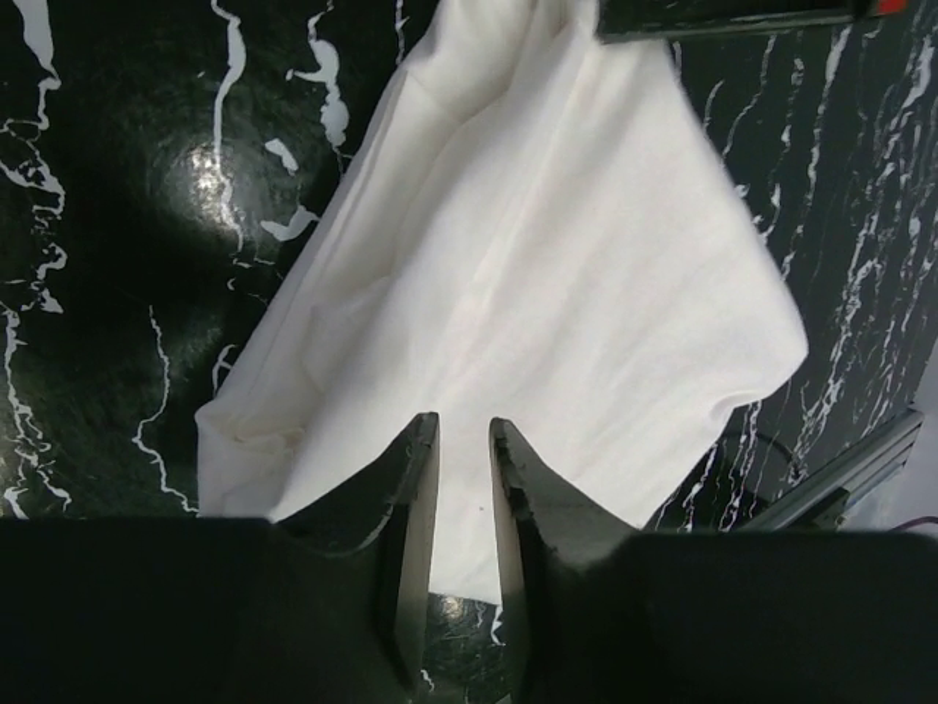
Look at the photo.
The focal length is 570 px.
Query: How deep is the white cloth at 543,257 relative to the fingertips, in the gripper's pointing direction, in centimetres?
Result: 7.7 centimetres
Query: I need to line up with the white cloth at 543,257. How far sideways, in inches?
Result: 1.1 inches to the right
